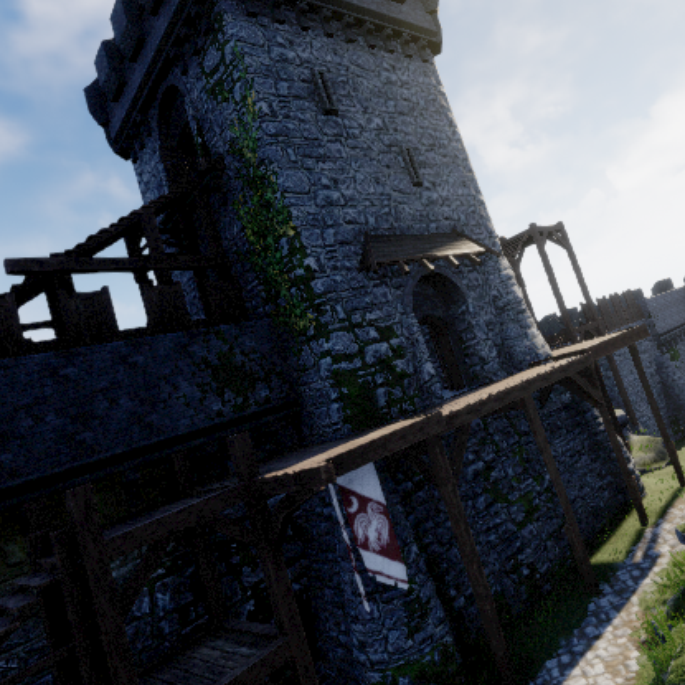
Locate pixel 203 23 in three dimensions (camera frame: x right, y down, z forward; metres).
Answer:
(-4.28, -10.00, 16.37)

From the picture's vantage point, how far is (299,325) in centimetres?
1536

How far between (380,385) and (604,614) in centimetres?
800

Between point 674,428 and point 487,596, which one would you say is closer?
point 487,596

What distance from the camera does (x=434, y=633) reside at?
12.4 metres

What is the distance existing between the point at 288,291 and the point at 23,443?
7.18 meters

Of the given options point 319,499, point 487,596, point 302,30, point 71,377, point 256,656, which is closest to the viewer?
point 256,656

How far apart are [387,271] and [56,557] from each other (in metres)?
11.2

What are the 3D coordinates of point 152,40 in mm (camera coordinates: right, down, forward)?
(-6573, -10618, 18534)

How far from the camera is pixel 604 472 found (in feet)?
61.2

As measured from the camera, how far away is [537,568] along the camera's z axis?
1534 centimetres

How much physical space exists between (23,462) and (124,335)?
3.97 metres

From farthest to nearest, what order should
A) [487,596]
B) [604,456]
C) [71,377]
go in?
[604,456] > [71,377] > [487,596]

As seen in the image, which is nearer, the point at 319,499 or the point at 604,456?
the point at 319,499

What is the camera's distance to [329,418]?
1511 centimetres

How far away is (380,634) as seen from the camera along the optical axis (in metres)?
12.3

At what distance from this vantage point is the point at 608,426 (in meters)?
16.8

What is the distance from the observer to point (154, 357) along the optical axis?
1380 centimetres

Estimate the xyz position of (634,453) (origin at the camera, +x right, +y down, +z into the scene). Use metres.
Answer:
(13.85, 5.19, 24.12)

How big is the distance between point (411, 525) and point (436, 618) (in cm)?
211

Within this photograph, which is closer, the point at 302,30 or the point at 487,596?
the point at 487,596

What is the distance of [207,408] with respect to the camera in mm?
14319

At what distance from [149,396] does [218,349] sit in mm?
2283
